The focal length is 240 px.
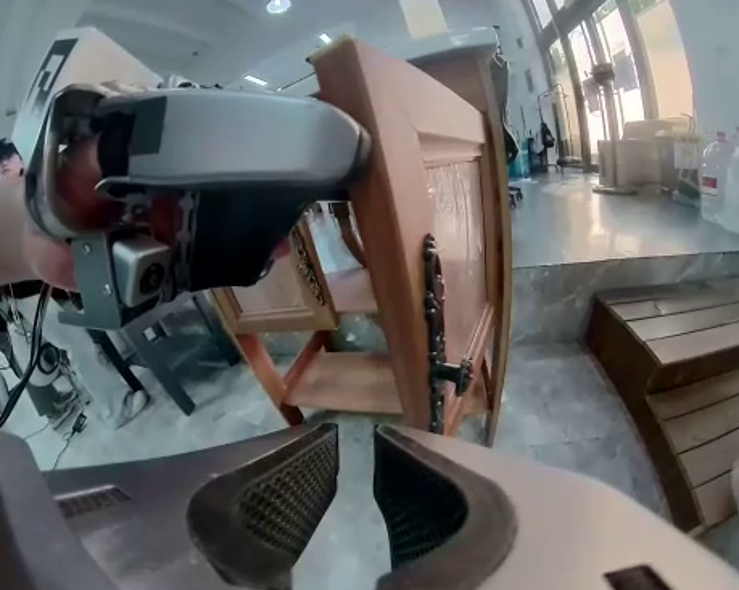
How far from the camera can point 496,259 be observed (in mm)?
323

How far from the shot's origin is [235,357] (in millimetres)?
1145

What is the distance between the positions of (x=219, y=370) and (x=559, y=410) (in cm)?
142.4

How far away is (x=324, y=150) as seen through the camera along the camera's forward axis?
0.07 m

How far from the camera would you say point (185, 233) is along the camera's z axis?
11.7 centimetres

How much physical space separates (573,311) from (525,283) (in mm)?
218

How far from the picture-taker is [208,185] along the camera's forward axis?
0.217 feet

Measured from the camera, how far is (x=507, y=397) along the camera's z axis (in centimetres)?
62.9

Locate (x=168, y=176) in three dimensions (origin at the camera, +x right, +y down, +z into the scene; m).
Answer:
(-0.063, -0.039, 0.059)

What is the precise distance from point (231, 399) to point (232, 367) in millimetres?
247

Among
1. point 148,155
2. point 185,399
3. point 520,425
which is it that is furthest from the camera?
point 185,399

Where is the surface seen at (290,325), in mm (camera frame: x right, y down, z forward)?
(-157, 61, 467)

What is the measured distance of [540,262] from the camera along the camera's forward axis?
68.5cm

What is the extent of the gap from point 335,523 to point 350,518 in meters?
0.04

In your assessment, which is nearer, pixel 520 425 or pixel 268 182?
pixel 268 182

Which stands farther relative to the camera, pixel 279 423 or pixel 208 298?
pixel 208 298

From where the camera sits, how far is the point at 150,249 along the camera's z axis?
0.10m

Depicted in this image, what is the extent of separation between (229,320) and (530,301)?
871 mm

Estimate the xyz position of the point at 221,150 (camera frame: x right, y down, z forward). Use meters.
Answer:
(-0.044, -0.044, 0.060)

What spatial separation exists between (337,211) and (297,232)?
169 millimetres

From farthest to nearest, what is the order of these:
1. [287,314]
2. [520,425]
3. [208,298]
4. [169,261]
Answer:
[208,298] > [520,425] > [287,314] > [169,261]

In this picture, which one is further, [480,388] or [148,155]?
[480,388]

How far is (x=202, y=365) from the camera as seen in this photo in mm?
1180
